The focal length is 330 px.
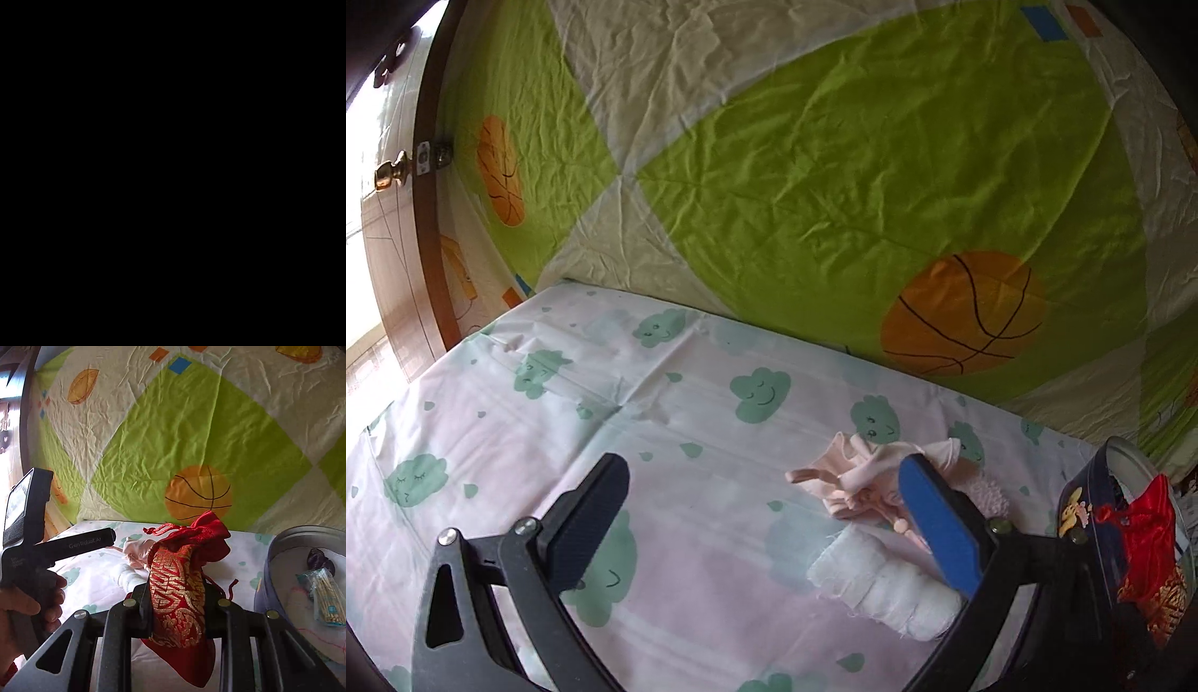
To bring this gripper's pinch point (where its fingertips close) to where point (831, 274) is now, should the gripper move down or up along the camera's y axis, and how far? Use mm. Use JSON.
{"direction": "up", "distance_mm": 105}

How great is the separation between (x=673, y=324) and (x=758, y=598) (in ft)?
0.83

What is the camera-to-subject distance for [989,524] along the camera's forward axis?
6.3cm

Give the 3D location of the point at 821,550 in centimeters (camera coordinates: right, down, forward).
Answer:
(3.2, 10.4, 15.8)

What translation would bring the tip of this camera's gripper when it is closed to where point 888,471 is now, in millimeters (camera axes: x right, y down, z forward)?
(64, 19, 18)

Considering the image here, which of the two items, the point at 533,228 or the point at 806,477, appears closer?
the point at 806,477

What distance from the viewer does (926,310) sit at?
0.24 metres

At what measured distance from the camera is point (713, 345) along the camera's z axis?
0.976 ft

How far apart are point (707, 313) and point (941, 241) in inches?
8.99

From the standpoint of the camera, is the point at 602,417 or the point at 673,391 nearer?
the point at 602,417

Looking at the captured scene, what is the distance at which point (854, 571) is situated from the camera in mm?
124

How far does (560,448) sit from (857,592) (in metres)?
0.19

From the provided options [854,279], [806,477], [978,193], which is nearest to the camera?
[806,477]

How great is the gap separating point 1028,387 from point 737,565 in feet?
1.11

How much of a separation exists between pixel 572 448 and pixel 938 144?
12.42 inches

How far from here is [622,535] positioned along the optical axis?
0.14m

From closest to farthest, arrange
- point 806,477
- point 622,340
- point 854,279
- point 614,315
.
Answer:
1. point 806,477
2. point 854,279
3. point 622,340
4. point 614,315

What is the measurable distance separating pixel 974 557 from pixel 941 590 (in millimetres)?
93

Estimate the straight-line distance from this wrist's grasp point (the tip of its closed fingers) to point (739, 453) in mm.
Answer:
80

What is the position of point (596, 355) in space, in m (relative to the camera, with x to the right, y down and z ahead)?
(-0.143, -0.007, 0.255)

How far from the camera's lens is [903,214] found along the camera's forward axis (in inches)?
7.79

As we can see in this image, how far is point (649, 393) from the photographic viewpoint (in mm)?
234

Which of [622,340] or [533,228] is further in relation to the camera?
[533,228]

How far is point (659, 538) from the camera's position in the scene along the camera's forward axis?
0.15m

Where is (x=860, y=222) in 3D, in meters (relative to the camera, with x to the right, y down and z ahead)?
(0.071, -0.102, 0.213)

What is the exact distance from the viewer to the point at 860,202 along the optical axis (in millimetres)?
203

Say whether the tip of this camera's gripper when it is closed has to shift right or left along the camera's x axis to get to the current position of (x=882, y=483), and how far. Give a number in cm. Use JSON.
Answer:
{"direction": "right", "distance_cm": 6.2}
